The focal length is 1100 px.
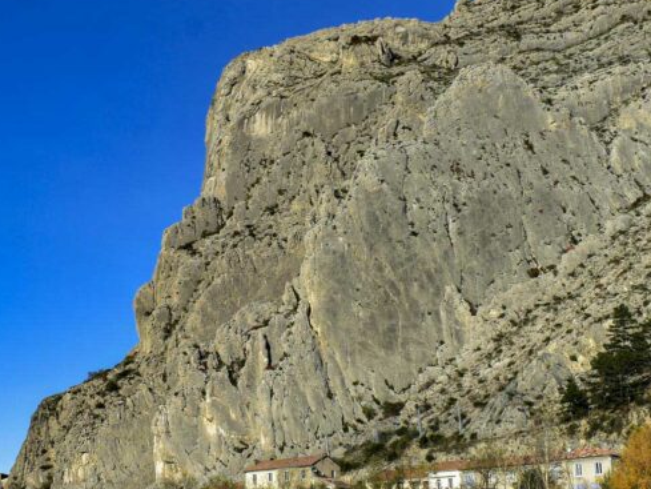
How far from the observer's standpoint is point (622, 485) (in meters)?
72.4

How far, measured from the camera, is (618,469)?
245ft

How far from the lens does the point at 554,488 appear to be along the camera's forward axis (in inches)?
3168

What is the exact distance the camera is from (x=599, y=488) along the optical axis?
7829 cm
